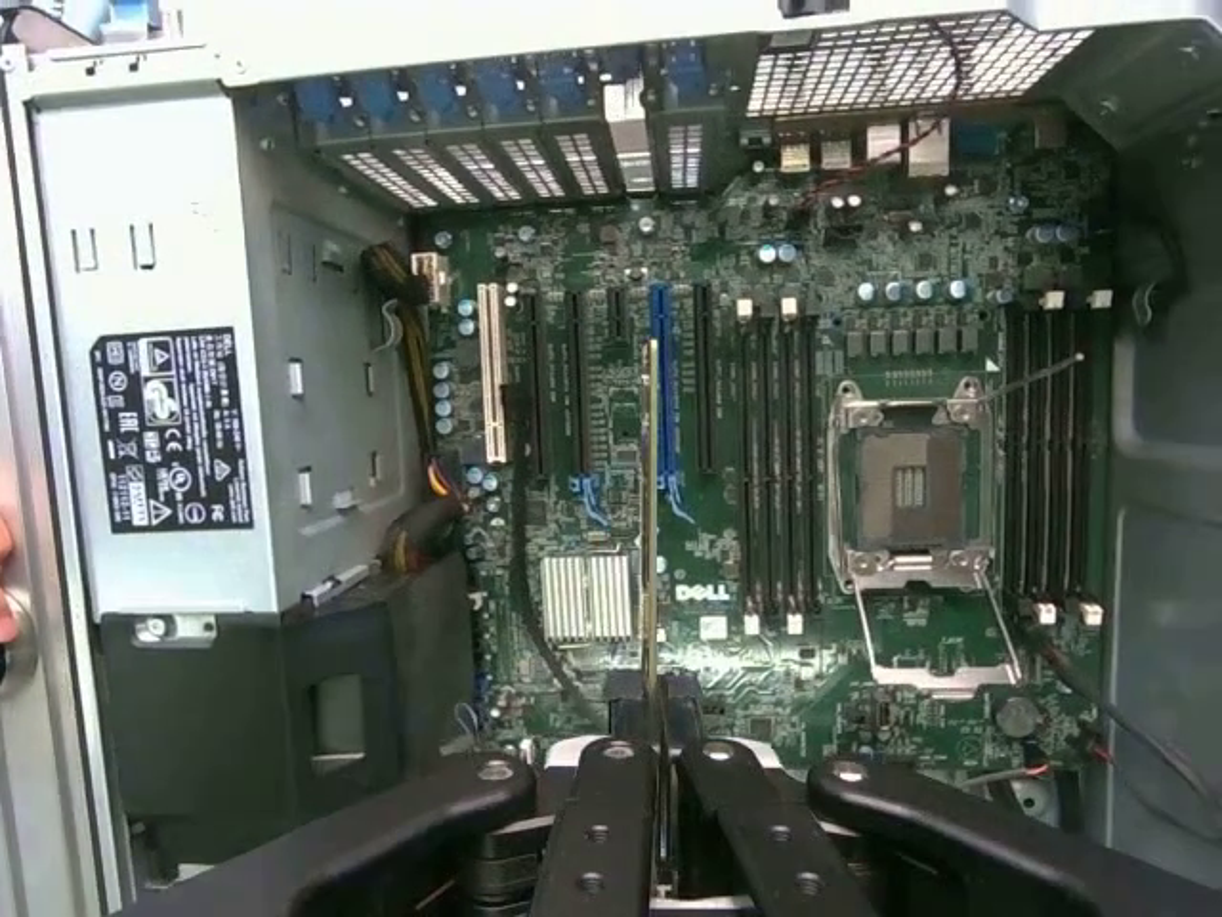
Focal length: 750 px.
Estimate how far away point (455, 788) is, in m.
0.095
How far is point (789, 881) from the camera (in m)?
0.075
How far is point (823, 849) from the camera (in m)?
0.081
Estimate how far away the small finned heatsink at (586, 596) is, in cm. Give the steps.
Real size ~ 4.4 cm
Edges: (584, 553), (589, 641)
Size in the image = sqrt((589 - 584)**2 + (641 - 553)**2) = 88 px
Depth = focal length * real size / size in the image = 750 * 4.4 / 88 = 37.5 cm
